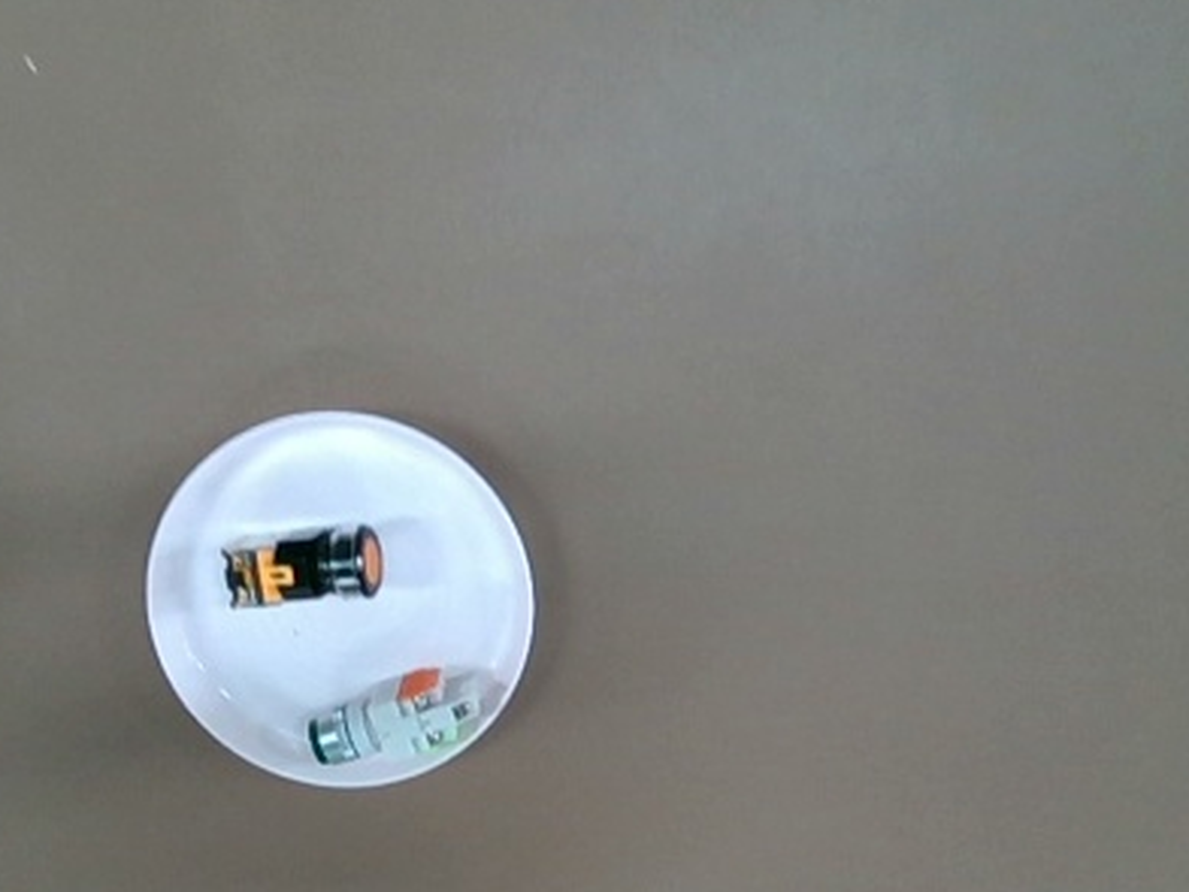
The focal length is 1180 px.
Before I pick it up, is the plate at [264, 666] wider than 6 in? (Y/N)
Y
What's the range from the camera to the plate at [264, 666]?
Estimated at 57.7 cm.
